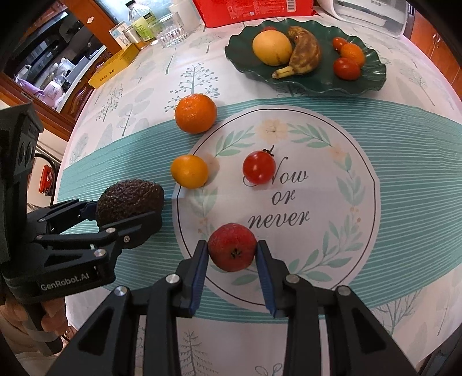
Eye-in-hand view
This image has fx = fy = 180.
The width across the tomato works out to 2.8 centimeters.
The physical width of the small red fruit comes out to 3.3 centimeters.
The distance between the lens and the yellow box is 34.5 centimeters.
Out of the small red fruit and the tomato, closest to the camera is the small red fruit.
